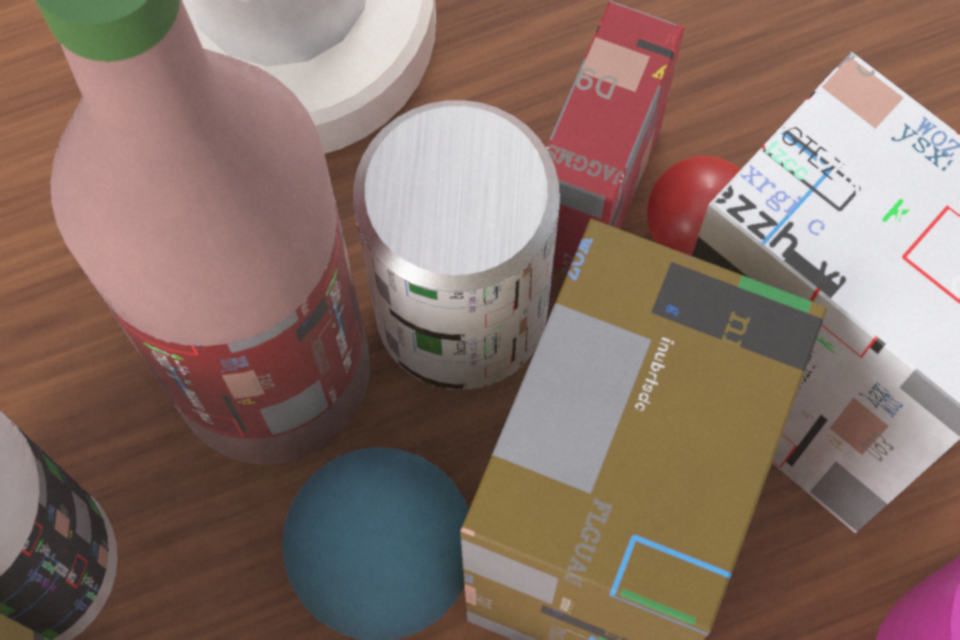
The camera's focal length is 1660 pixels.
The front-to-back separation from the box near 634,447 back to the can near 458,241 is seventy-two millimetres.
The front-to-back separation from the spot at pixel 950,237 back to the spot at pixel 422,24 is one hundred sixty-seven millimetres.
The front-to-back separation from the ball near 376,544 back to the spot at pixel 386,10 is ninety-seven millimetres.
The actual distance between the can near 458,241 and the box near 634,447 is close to one hundred five millimetres.
The camera is separated from the spot at pixel 251,13 by five hundred ninety-eight millimetres.
The distance between the lens and the spot at pixel 446,415 is six hundred thirty-one millimetres.
The spot at pixel 182,422 is at a depth of six hundred thirty millimetres.
From where the picture was taken, the spot at pixel 68,549 is about five hundred forty-five millimetres away.
